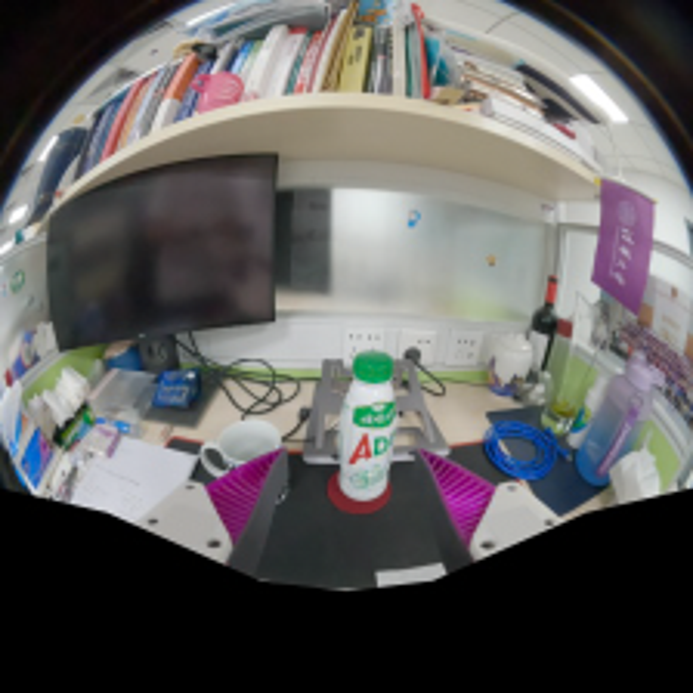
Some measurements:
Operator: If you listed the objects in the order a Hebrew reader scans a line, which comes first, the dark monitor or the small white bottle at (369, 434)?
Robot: The small white bottle.
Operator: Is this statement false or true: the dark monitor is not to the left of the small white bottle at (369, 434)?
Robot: False.
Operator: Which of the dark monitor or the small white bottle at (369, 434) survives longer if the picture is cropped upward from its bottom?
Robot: The dark monitor.
